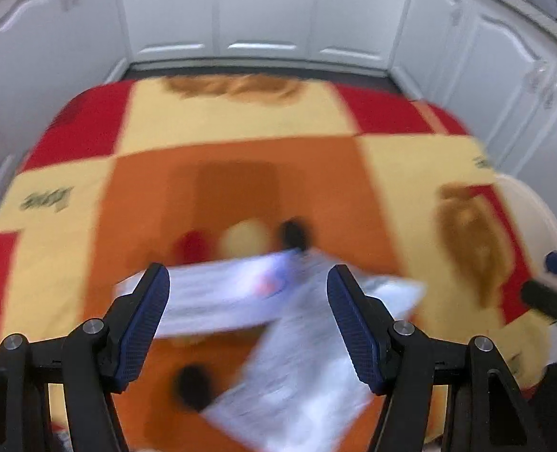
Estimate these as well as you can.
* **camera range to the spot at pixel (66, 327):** 16.3 centimetres
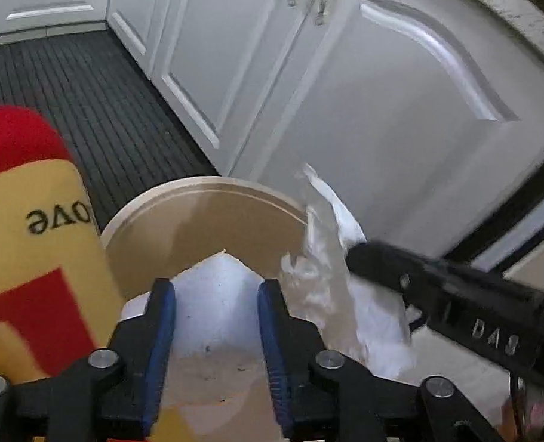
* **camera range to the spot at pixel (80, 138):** 88.1 centimetres
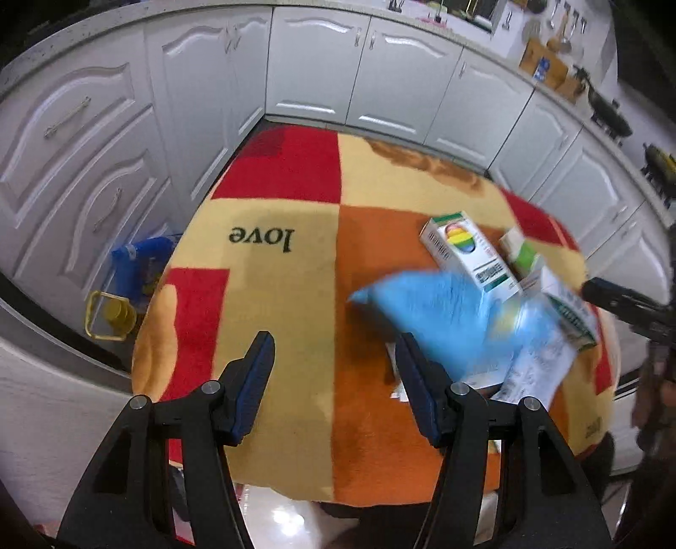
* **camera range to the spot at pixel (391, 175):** 28.9 centimetres
